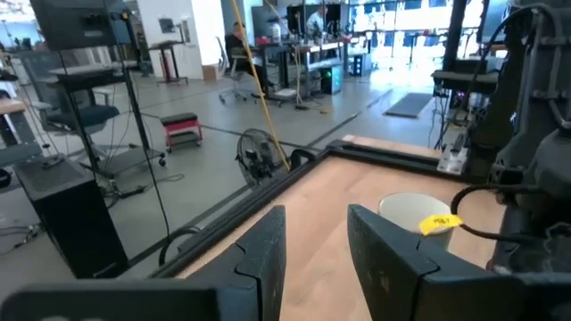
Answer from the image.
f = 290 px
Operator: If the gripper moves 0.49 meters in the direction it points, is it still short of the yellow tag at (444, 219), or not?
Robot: No.
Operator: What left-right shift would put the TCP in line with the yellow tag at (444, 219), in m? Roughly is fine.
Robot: right 0.18
